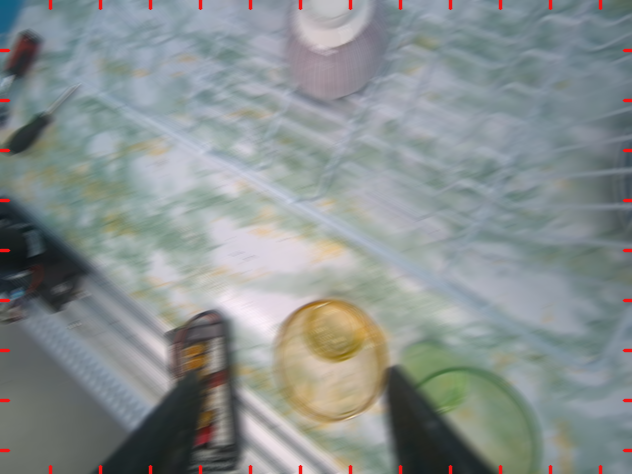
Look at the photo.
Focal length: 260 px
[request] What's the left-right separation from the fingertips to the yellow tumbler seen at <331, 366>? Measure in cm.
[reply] 4.4 cm right, roughly.
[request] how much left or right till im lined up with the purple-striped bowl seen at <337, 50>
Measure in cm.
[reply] For the purple-striped bowl seen at <337, 50>: 4.3 cm right.
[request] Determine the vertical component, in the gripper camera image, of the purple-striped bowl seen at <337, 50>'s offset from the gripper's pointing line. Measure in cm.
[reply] That's 11.6 cm up, gripper frame.
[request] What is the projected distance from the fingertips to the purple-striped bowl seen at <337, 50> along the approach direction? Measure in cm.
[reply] 22.1 cm or so.
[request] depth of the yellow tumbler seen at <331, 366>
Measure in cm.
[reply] It's 28.7 cm away.
